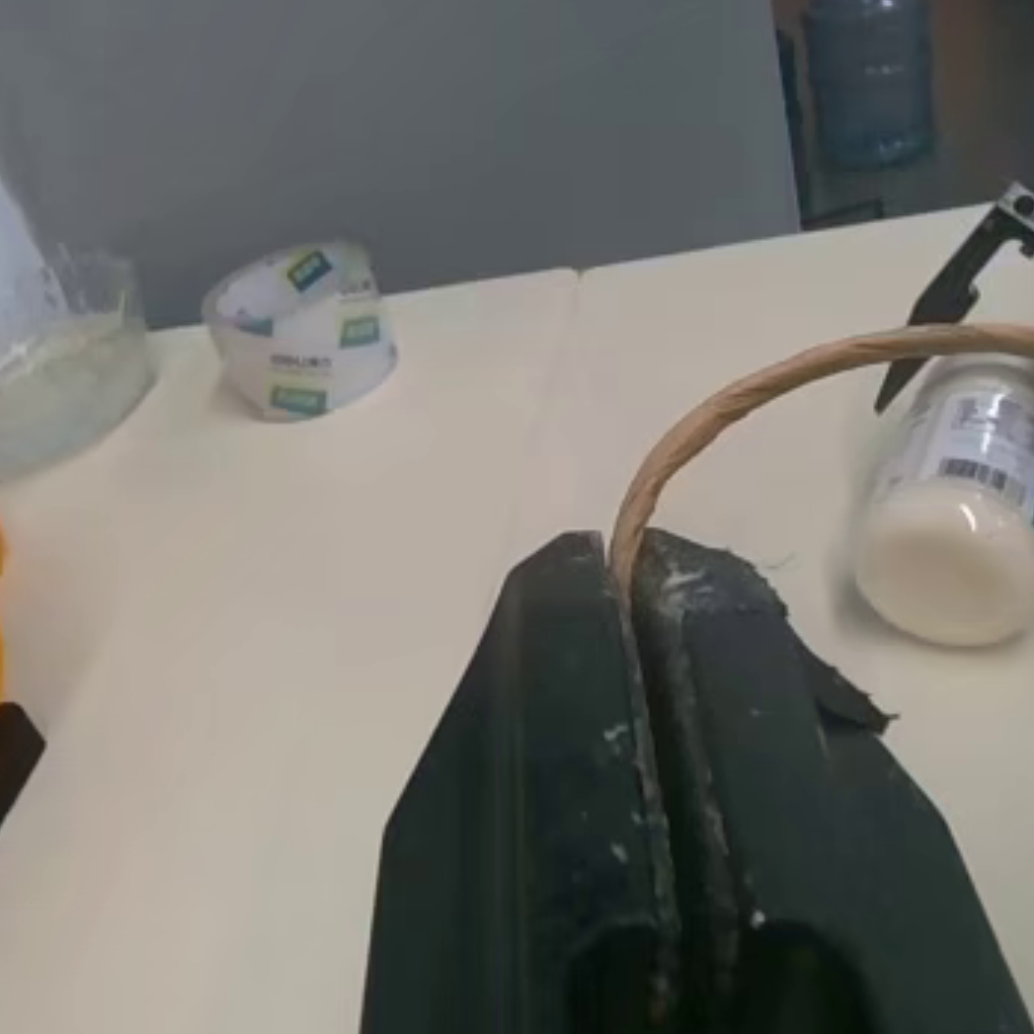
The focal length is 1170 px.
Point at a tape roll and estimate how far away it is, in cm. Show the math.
Pixel: (297, 321)
Edge pixels: (223, 358), (380, 306)
Apparent size = sqrt((380 - 223)^2 + (358 - 306)^2) = 165 px
Physical size: about 8.4 cm
Depth = focal length * physical size / apparent size = 1170 * 8.4 / 165 = 59.6 cm
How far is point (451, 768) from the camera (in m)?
0.07
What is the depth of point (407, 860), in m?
0.07
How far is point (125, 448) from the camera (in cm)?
61.7
